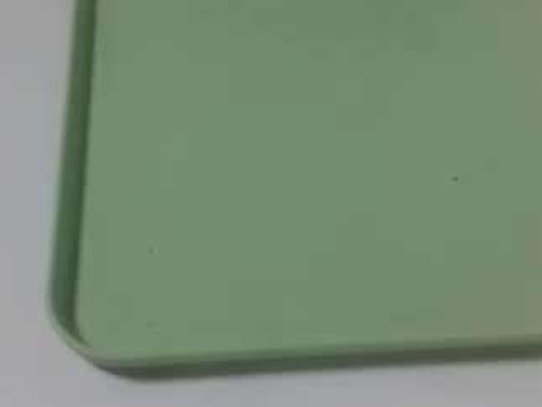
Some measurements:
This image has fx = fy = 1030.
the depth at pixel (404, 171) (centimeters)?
roughly 46.6 cm

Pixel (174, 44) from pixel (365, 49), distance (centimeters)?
roughly 9.6 cm

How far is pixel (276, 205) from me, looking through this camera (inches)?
roughly 17.9 in

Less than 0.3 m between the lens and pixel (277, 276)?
no

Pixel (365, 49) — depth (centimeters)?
roughly 51.1 cm

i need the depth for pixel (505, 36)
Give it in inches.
roughly 20.3 in

